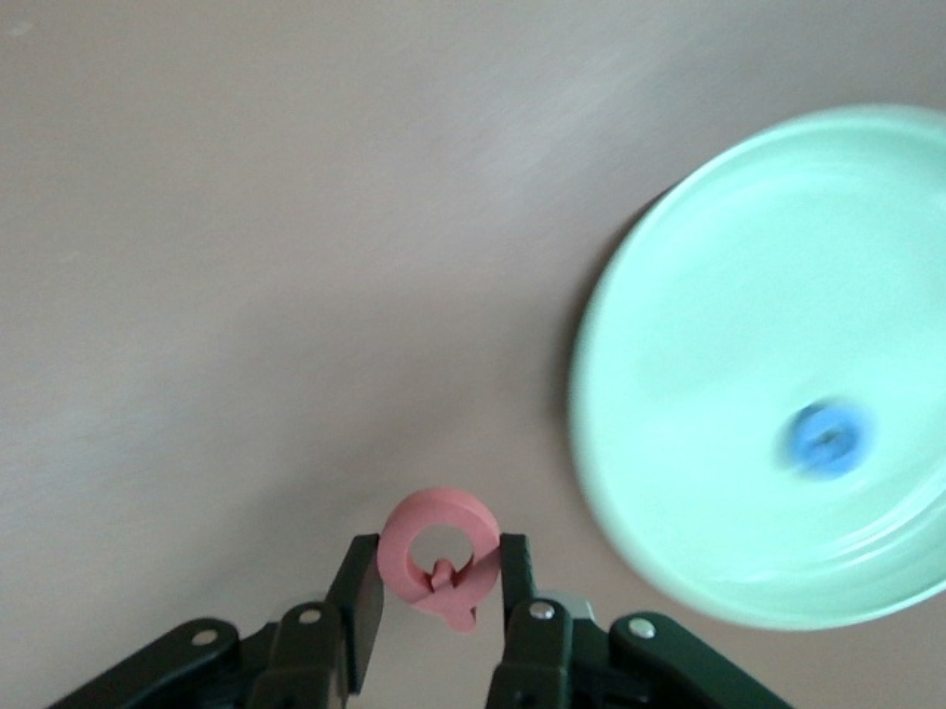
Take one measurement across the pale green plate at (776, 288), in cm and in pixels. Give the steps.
Physical size ≈ 19.1 cm
Edges: (758, 135), (758, 625)
Size in pixels = 625 − 135 = 490 px
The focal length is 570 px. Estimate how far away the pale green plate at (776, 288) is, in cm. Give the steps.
Distance from the camera = focal length × physical size ÷ size in pixels = 570 × 19.1 ÷ 490 = 22.2 cm
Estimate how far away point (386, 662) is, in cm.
25.5
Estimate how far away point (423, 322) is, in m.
0.231
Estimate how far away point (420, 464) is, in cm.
24.0
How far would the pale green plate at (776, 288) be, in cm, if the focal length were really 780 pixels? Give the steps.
Distance from the camera = focal length × physical size ÷ size in pixels = 780 × 19.1 ÷ 490 = 30.4 cm
